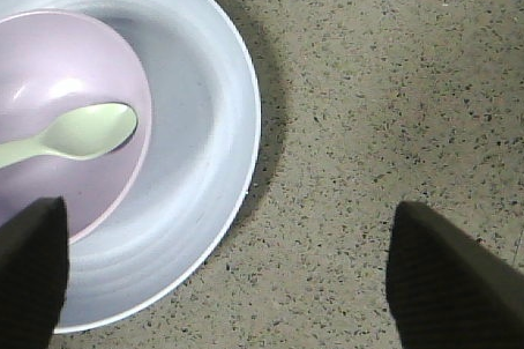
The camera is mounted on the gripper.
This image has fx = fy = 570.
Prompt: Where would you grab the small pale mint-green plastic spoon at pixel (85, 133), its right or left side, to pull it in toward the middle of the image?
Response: right

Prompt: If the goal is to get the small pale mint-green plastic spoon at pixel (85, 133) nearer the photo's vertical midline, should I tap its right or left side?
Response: left

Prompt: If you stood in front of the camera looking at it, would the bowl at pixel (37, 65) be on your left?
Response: no

